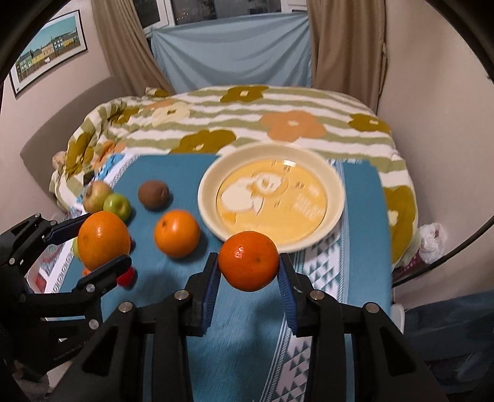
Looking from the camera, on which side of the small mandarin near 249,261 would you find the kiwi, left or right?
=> left
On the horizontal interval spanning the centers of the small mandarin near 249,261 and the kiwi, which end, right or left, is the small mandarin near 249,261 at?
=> right
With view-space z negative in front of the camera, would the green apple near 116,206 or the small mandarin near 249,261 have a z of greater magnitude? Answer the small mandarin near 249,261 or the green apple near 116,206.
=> the green apple
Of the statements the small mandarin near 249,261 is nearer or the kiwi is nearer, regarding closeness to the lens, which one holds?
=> the small mandarin is nearer
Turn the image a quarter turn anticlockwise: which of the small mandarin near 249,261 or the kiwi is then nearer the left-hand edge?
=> the kiwi
